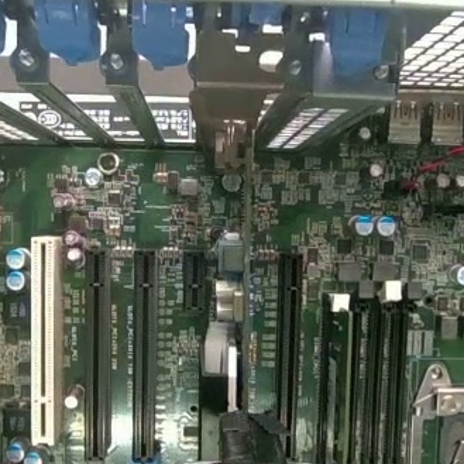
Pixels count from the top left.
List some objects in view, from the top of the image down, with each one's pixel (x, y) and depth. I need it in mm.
blue plastic clip: [356, 37], 116 mm
black memory slot: [193, 263], 236 mm
black memory slot: [145, 265], 235 mm
black memory slot: [98, 296], 231 mm
white PCI slot: [47, 316], 223 mm
black memory slot: [288, 361], 241 mm

